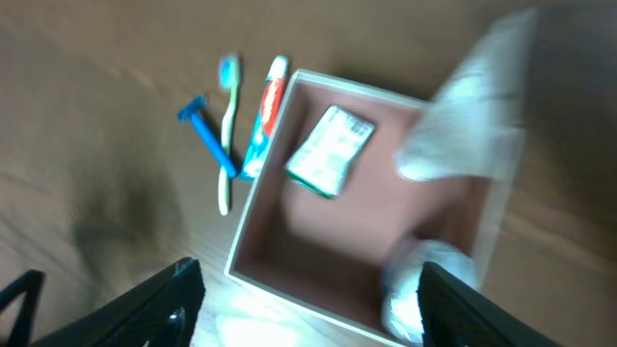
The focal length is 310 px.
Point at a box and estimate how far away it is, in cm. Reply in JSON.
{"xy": [315, 242], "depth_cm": 35.0}
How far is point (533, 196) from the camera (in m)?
0.32
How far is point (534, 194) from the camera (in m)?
0.32
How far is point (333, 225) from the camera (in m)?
0.35
